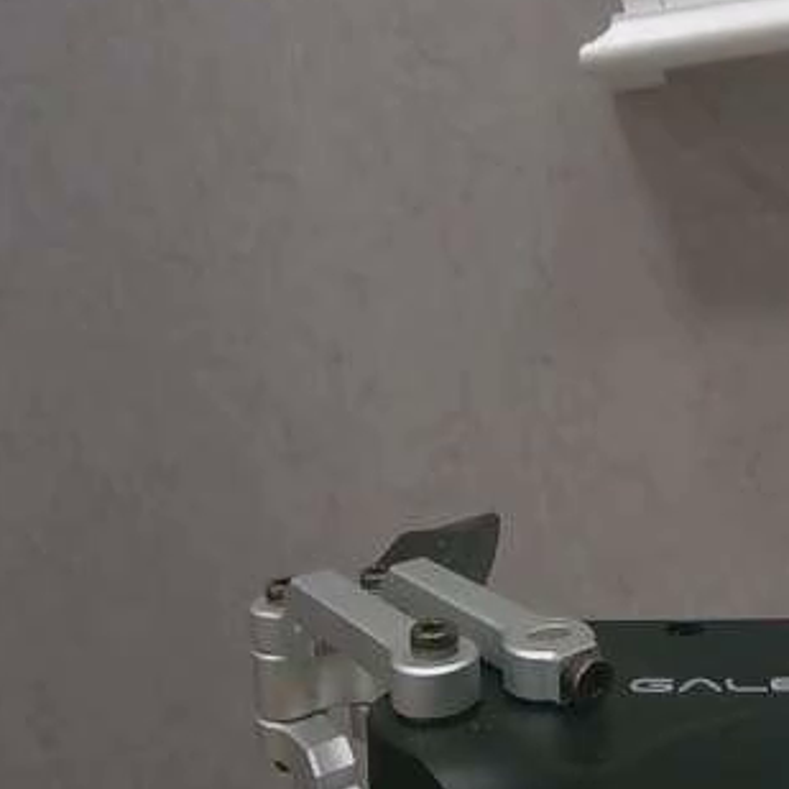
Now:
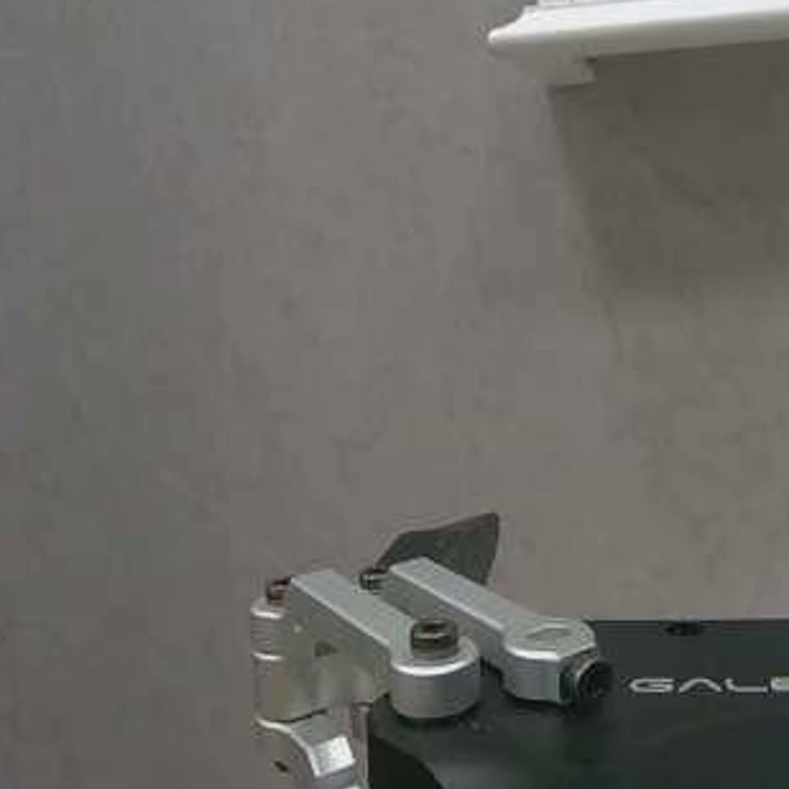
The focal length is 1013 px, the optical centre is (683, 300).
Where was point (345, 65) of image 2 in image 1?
[379, 80]
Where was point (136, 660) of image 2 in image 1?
[197, 743]
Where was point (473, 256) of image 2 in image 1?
[539, 284]
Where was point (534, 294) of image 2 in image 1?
[610, 321]
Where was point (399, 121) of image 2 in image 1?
[445, 139]
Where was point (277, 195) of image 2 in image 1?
[312, 230]
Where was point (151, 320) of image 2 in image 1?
[182, 378]
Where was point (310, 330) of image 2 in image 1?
[362, 377]
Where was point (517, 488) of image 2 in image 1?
[604, 530]
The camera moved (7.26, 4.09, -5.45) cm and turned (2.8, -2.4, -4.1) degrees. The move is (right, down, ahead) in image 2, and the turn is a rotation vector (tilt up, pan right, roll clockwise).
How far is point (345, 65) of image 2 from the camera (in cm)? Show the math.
In image 1: (379, 80)
Lens distortion: small
With the camera's turn undone = (379, 80) rotated by (-2.8, 2.4, 4.1) degrees = (442, 114)
Parallax in x = 442 - 345 = 97 px
Pixels from centre = 442 - 683 = -241 px
Depth = (focal length * move right - pixels from centre * move ahead) / parallax = (1013 * 7.26 - (-241) * (-5.45)) / 97 = (7354.38 - 1313.45) / 97 = 6040.93 / 97 = 62.3 cm
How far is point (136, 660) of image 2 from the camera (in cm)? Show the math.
In image 1: (197, 743)
Lens distortion: small
With the camera's turn undone = (197, 743) rotated by (-2.8, 2.4, 4.1) degrees = (206, 759)
Parallax in y = 759 - 660 = 99 px
Pixels from centre = 759 - 300 = 459 px
Depth = (focal length * move down - pixels from centre * move ahead) / parallax = (1013 * 4.09 - 459 * (-5.45)) / 99 = (4143.17 - (-2501.55)) / 99 = 6644.72 / 99 = 67.1 cm
